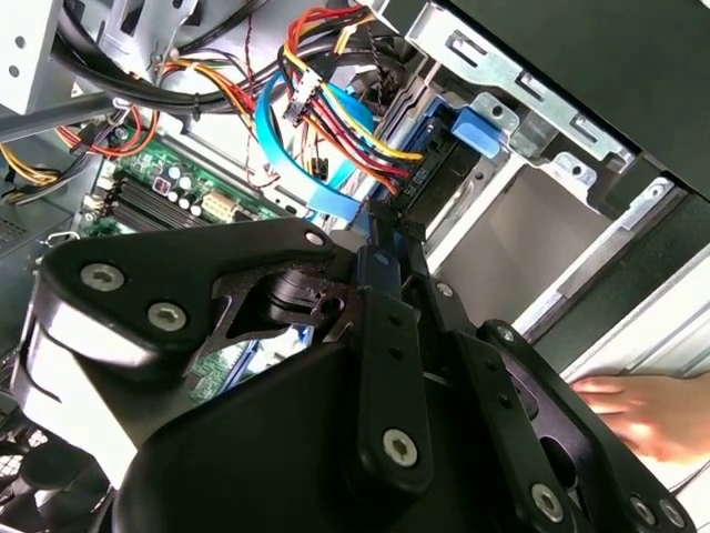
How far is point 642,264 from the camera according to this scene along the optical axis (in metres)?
0.15

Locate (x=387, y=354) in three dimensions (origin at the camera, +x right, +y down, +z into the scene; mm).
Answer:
(6, 17, 82)

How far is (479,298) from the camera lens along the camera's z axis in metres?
0.26

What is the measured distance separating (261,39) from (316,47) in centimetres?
9.4

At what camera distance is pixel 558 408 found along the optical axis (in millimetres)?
101

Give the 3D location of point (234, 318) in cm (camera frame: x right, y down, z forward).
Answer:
(-2.7, 1.2, 10.1)

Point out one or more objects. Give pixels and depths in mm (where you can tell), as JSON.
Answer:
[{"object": "green circuit board", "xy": [168, 189], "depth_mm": 311}, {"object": "blue-framed disk", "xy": [476, 132], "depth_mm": 146}, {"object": "flat blue cable", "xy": [331, 201]}]

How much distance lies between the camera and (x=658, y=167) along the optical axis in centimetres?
14.1

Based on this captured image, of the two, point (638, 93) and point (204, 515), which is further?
point (638, 93)

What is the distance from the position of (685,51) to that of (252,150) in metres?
0.25

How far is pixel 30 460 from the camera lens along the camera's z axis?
0.31 m

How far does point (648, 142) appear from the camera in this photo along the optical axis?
135mm

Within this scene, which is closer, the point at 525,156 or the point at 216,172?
the point at 525,156

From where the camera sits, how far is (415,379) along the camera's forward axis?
80 millimetres

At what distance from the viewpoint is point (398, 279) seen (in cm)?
11.7

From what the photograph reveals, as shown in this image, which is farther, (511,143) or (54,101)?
(54,101)

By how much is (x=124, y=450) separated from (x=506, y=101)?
14.5 cm

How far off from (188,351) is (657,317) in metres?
0.41
